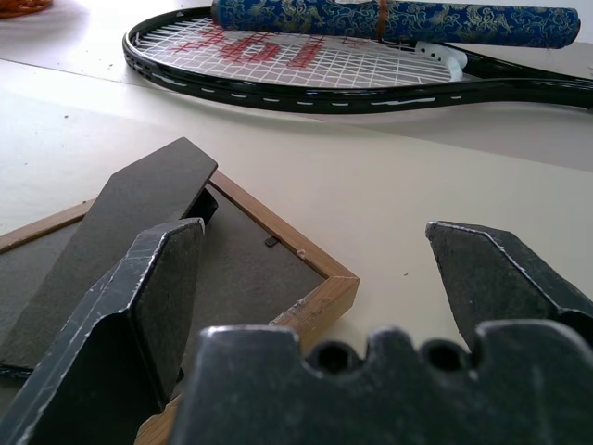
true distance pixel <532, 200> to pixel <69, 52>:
41.8 centimetres.
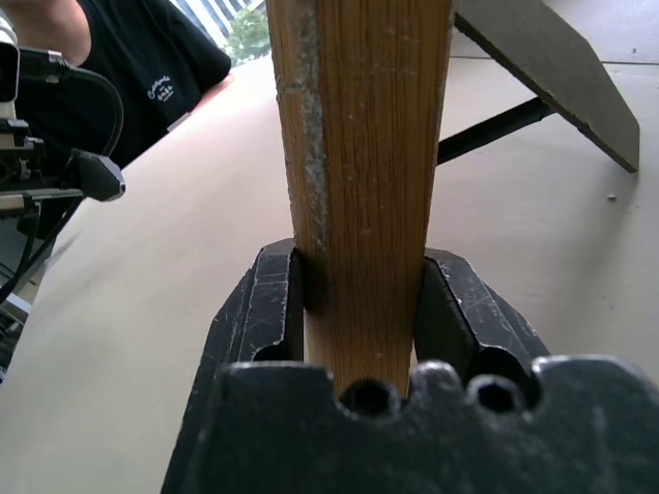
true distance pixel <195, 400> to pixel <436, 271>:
5.2 centimetres.
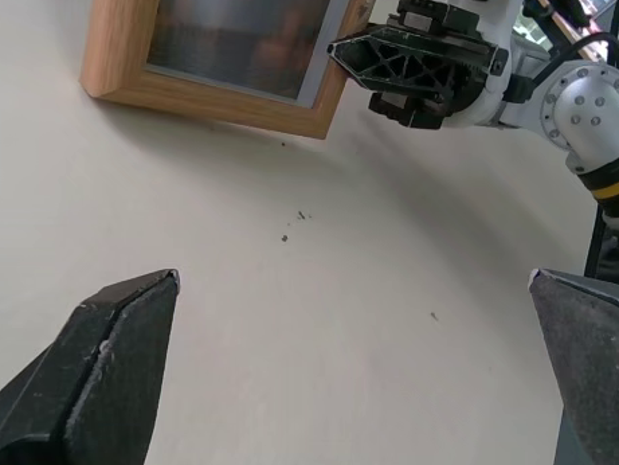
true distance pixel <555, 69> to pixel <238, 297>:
23.1 centimetres.
